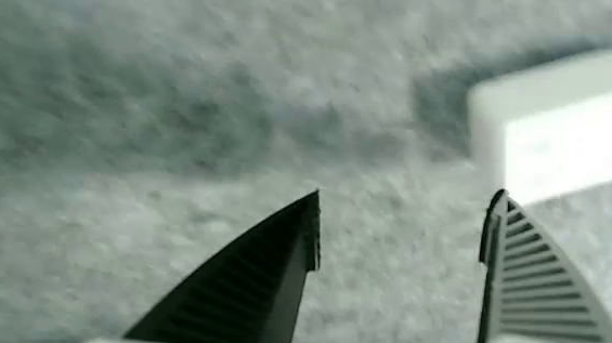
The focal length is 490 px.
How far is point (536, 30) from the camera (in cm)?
12.0
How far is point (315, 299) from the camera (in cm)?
16.8
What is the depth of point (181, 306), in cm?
8.6
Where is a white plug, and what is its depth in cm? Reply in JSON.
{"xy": [563, 127], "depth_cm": 11.4}
